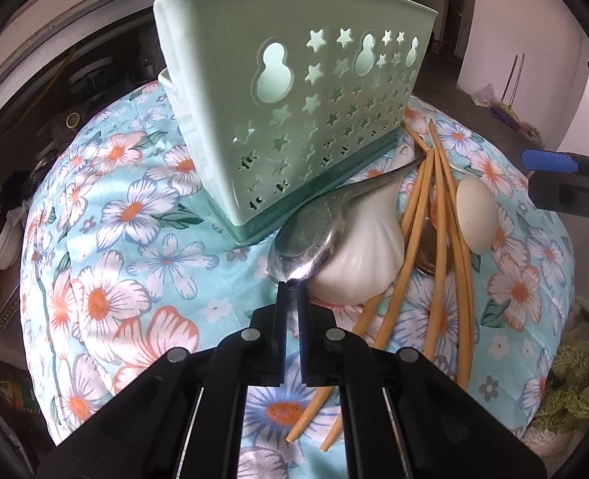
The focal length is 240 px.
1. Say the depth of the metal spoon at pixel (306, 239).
Depth: 131mm.
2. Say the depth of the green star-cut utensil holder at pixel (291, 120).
Depth: 100mm.
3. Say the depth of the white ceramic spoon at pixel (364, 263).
Depth: 124mm.
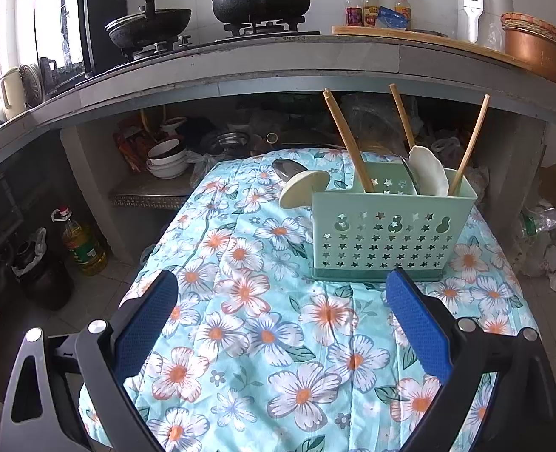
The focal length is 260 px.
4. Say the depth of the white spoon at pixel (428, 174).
Depth: 245mm.
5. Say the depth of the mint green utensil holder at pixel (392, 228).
Depth: 267mm.
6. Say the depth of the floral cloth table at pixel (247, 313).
Depth: 300mm.
